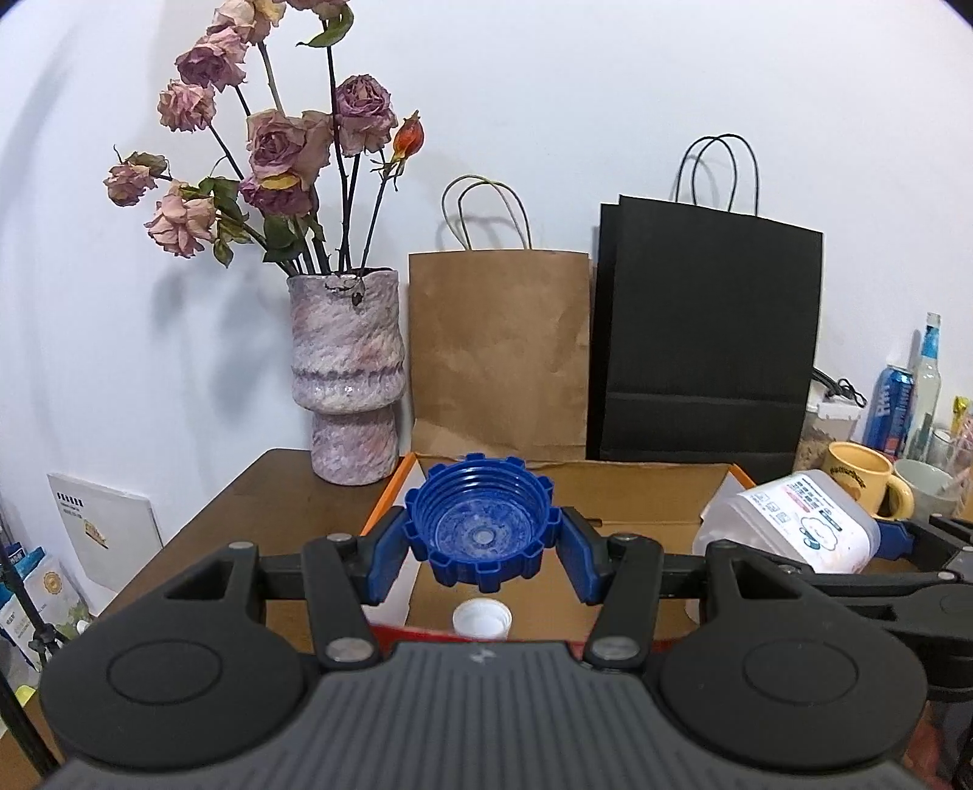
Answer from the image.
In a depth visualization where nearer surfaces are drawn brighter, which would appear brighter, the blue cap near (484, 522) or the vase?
the blue cap
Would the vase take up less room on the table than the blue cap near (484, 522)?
no
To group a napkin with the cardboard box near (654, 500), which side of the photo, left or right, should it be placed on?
right
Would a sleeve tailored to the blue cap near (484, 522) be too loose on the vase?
no
